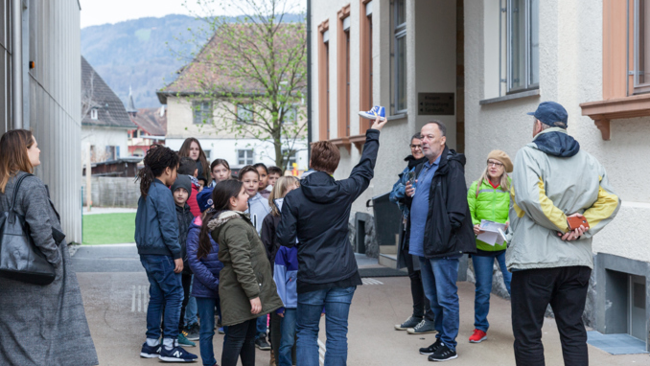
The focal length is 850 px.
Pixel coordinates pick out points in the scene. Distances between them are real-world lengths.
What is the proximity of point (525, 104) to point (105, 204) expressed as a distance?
134 feet

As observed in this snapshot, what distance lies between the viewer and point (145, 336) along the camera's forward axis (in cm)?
828

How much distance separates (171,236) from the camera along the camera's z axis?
6965mm

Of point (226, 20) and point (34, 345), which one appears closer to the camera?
point (34, 345)

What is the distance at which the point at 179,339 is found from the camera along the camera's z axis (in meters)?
7.73

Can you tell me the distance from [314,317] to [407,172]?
2.86 metres

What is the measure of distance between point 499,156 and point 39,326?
14.9ft

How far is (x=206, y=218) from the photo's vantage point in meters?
5.91

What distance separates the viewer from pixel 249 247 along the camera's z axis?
5671mm

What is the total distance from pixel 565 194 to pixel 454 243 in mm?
2026

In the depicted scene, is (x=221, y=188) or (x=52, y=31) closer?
(x=221, y=188)

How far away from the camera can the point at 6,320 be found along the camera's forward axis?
5.12 m

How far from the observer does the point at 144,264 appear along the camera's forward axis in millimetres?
7291

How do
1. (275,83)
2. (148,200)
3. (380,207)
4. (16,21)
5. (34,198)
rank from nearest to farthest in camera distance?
1. (34,198)
2. (148,200)
3. (16,21)
4. (380,207)
5. (275,83)

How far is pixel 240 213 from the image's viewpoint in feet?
19.0

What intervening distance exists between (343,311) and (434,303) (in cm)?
207

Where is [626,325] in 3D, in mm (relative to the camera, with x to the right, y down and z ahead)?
(2848, 1345, 8049)

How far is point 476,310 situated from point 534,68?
3.87 metres

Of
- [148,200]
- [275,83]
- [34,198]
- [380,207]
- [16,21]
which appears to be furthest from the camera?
[275,83]

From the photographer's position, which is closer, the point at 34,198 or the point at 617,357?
the point at 34,198

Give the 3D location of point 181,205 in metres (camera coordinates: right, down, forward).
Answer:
(-1.31, 0.21, 7.73)

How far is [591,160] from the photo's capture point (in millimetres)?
5424

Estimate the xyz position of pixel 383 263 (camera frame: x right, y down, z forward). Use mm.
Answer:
(1058, 1454, 15211)
